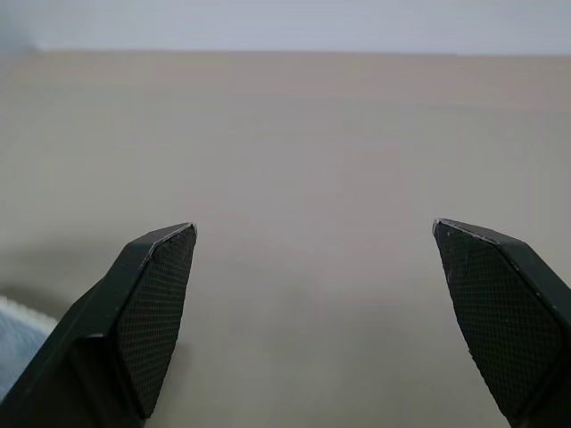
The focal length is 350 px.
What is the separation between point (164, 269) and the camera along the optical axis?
7.8 centimetres

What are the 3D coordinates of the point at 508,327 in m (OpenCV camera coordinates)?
(0.045, 0.023, 0.069)

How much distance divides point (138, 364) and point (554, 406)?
7.4 centimetres

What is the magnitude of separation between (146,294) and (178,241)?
2.4 centimetres

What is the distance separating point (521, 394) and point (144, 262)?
0.076 m

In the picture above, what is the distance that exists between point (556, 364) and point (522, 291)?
0.013 metres

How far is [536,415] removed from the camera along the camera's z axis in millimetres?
62

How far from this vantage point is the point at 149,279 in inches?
2.70

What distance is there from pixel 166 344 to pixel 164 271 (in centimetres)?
1.6

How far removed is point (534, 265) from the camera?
0.226ft

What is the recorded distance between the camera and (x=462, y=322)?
8.6cm

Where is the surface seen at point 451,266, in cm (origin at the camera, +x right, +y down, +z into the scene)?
(4.5, 1.4, 9.2)

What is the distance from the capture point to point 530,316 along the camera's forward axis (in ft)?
0.209

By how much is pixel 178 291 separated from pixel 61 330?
33mm

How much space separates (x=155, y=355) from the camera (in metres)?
0.071

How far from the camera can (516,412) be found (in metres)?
0.066

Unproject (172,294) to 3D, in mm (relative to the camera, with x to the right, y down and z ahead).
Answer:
(-26, 19, 83)

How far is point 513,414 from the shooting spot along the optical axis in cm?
6.7
